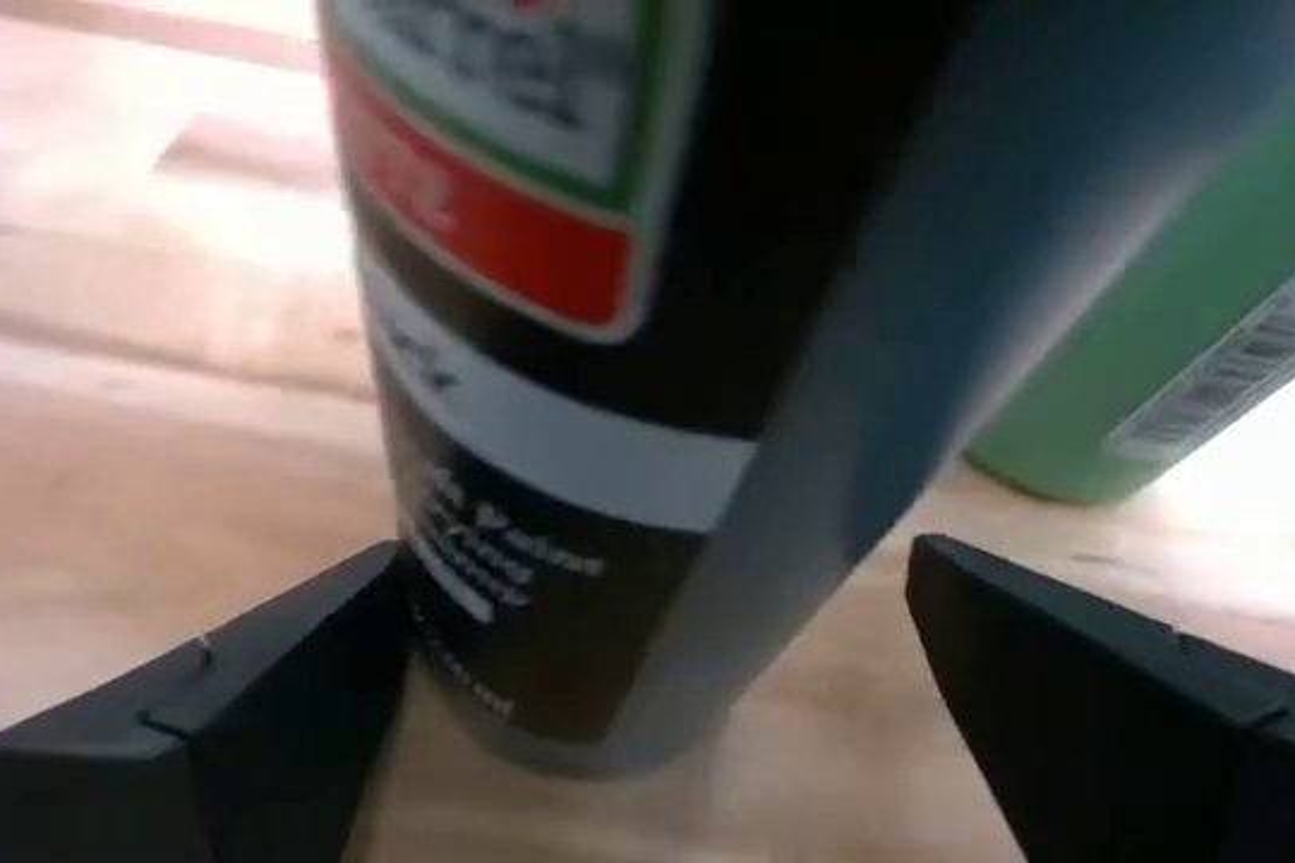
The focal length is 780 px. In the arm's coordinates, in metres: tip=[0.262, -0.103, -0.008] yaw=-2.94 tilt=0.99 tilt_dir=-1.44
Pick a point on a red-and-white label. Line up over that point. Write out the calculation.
Red-and-white label: at (516, 240)
Where the gripper would land: (659, 608)
Gap right in the picture ≈ -0.022 m
Gap up in the picture ≈ -0.015 m (as if seen from straight overhead; perspective puts the point's pixel above the landing spot)
Picture right, in the arm's axes = (cos(yaw), sin(yaw)) = (cos(-2.94), sin(-2.94)) = (-0.980, -0.200)
Picture up, in the arm's axes = (-sin(yaw), cos(yaw)) = (0.200, -0.980)
Move = gap right × picture right + gap up × picture up = -0.022 × (-0.980, -0.200) + (-0.015) × (0.200, -0.980) = (0.019, 0.019) m
Target = tip + move = (0.262, -0.103) + (0.019, 0.019) = (0.281, -0.084) m
Length of the move = √(0.019² + 0.019²) = 0.027 m
Lined up already (within 0.02 m)? 0.027 ≥ 0.02, so no
